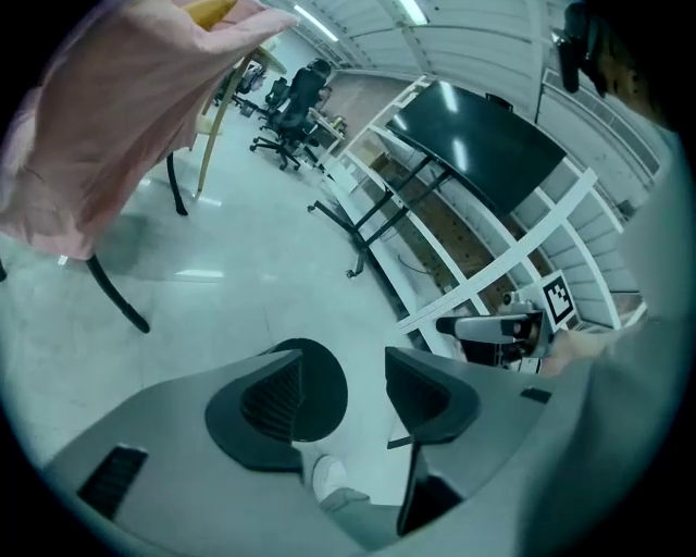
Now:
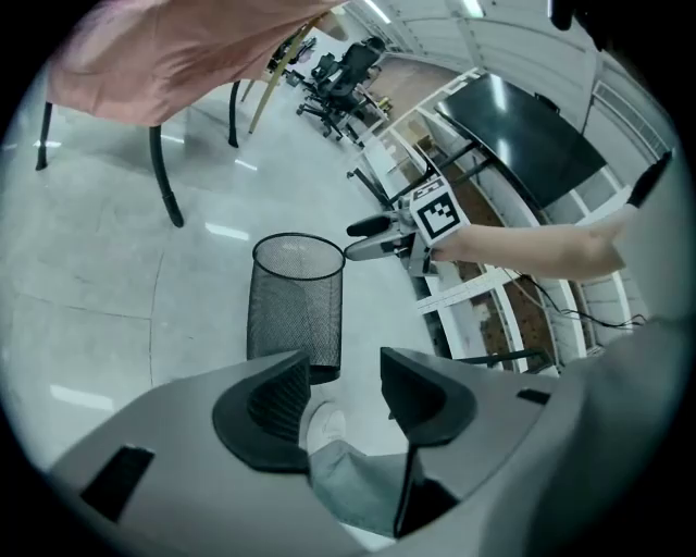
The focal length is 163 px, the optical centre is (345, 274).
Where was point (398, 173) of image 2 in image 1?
[361, 193]
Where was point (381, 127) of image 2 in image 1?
[338, 148]
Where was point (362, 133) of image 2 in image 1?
[321, 155]
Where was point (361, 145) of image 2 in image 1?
[321, 167]
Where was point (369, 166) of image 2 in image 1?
[330, 191]
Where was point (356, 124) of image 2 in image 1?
[313, 148]
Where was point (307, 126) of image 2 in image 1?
[262, 162]
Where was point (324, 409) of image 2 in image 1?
[323, 462]
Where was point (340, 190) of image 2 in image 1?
[303, 229]
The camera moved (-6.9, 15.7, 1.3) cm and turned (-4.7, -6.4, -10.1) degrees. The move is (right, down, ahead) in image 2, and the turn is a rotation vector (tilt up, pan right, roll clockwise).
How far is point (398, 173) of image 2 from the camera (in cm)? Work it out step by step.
Same point in image 1: (361, 193)
Lens distortion: too large to triangulate
Estimated depth: about 215.7 cm
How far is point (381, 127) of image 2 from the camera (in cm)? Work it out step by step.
Same point in image 1: (338, 148)
Lens distortion: too large to triangulate
Estimated depth: about 255.4 cm
